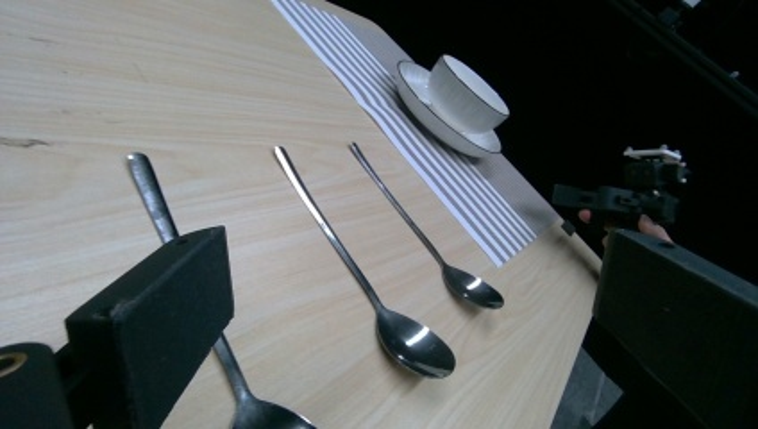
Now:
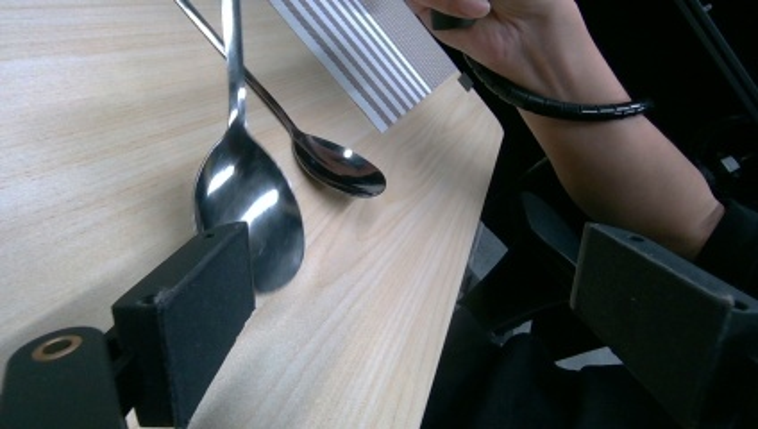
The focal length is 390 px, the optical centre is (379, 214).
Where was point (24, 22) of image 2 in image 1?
[328, 207]
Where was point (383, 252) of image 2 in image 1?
[501, 351]
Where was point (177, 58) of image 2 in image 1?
[383, 220]
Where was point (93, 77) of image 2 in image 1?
[352, 232]
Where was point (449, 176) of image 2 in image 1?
[553, 304]
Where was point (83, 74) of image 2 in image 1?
[348, 230]
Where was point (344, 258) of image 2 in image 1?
[475, 348]
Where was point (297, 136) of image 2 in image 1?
[445, 267]
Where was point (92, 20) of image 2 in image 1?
[349, 203]
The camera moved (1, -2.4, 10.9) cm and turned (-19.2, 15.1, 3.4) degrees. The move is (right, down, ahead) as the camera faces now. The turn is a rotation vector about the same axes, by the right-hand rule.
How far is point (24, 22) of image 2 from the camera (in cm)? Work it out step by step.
In image 1: (328, 207)
Lens distortion: small
Corrected for the turn = (328, 207) rotated by (19.2, -15.1, -3.4) degrees = (204, 71)
Disparity in x = 204 - 24 = 180 px
Pixels from centre = 204 - 379 = -175 px
Depth = (focal length · move right - pixels from centre · move ahead) / disparity = (390 · 1 - (-175) · 10.9) / 180 = (390 - (-1907.5)) / 180 = 2297.5 / 180 = 12.8 cm
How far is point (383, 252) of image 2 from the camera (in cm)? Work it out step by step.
In image 1: (501, 351)
Lens distortion: small
Corrected for the turn = (501, 351) rotated by (19.2, -15.1, -3.4) degrees = (394, 208)
Disparity in y = 208 - 252 = -44 px
Pixels from centre = 208 - 214 = -6 px
Depth = (focal length · move down - pixels from centre · move ahead) / disparity = (390 · (-2.4) - (-6) · 10.9) / (-44) = (-936 - (-65.4)) / (-44) = -870.6 / (-44) = 19.8 cm
